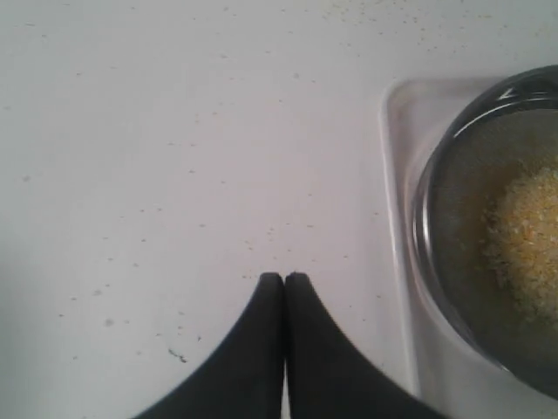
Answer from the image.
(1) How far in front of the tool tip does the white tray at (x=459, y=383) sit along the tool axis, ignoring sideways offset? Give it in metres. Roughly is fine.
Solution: Around 0.12 m forward.
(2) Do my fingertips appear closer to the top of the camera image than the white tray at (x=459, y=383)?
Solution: Yes.
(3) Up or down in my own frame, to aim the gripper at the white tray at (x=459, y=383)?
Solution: It's down.
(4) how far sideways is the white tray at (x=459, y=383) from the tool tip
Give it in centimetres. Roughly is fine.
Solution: About 12 cm right, I think.
